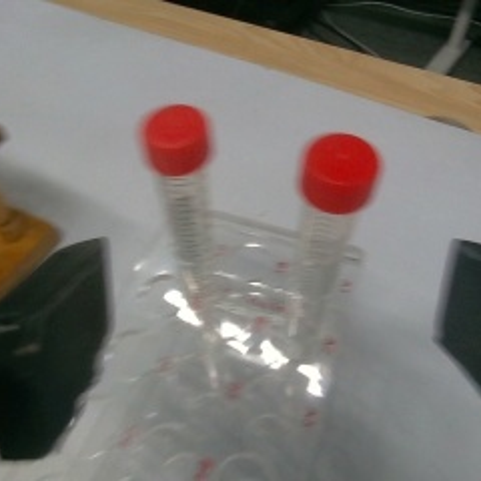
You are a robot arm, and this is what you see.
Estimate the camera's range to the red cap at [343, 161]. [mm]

approximately 112 millimetres

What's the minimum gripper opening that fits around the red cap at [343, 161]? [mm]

approximately 18 millimetres

